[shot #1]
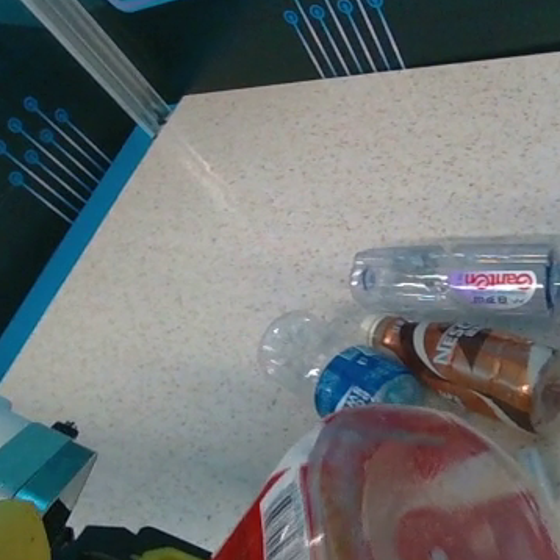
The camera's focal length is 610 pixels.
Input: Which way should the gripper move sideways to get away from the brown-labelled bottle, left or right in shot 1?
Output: left
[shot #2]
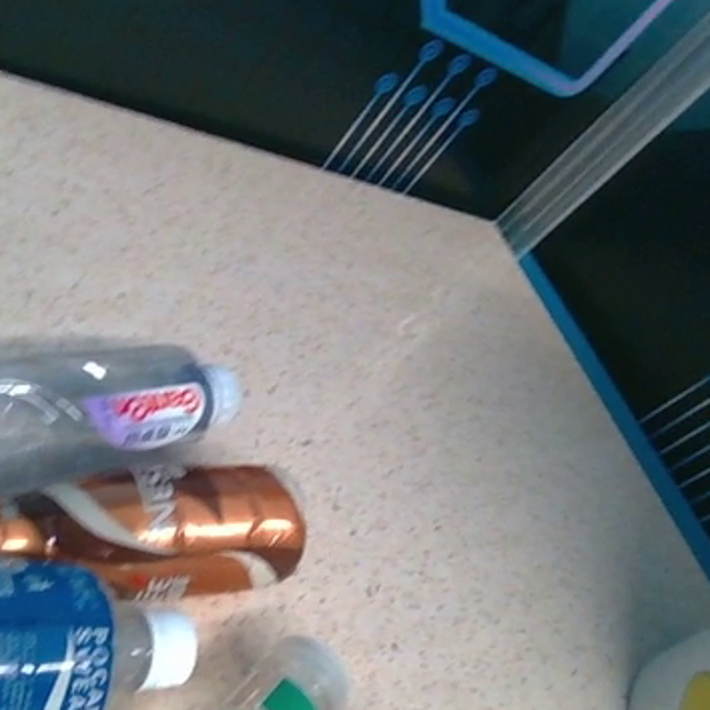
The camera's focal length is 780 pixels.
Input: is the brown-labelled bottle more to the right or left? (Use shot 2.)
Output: left
